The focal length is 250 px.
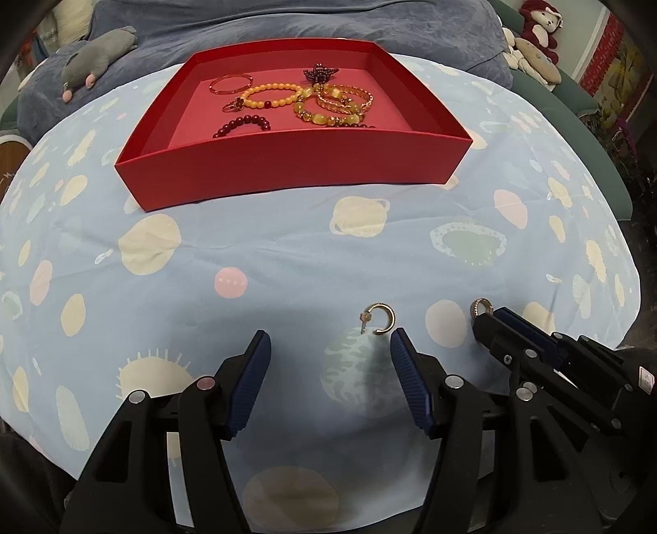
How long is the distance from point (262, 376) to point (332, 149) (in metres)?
0.129

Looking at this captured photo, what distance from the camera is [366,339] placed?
130 millimetres

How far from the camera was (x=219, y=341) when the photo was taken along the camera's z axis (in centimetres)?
12.1

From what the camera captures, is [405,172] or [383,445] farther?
[405,172]

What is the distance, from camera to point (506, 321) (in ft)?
0.407

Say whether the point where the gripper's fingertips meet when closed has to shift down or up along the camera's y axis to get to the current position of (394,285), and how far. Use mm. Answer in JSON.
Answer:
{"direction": "up", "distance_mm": 24}

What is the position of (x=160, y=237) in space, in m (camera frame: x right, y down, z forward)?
(-0.114, -0.020, 0.143)

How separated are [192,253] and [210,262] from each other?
0.048ft

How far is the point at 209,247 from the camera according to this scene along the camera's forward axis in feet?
0.472

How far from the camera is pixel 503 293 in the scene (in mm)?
149

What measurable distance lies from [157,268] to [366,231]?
0.136 meters

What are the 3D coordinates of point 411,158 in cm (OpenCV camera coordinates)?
(5.6, -7.4, 15.6)

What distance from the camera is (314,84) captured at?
23.8 cm

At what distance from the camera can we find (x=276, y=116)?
0.206 m

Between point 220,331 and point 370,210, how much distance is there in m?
0.120

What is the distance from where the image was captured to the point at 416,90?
18.9 centimetres

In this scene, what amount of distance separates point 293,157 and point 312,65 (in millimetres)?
240

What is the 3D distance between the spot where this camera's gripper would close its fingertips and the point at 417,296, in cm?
5.7

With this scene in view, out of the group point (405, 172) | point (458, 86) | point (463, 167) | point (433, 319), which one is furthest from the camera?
point (458, 86)

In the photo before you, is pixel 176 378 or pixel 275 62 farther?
pixel 275 62

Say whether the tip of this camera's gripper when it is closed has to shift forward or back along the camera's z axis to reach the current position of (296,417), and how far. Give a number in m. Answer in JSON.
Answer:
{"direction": "back", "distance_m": 0.022}

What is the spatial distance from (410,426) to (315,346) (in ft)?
0.225

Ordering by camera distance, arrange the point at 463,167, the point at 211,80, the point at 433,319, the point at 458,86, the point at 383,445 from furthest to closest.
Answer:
the point at 458,86
the point at 211,80
the point at 463,167
the point at 433,319
the point at 383,445

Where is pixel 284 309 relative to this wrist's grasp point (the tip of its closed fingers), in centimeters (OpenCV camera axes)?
(-2.4, -1.2, 0.2)

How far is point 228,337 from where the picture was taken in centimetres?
12.3

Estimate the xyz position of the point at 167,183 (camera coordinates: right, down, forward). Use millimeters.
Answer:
(-103, -53, 132)

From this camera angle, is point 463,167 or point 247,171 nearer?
point 247,171
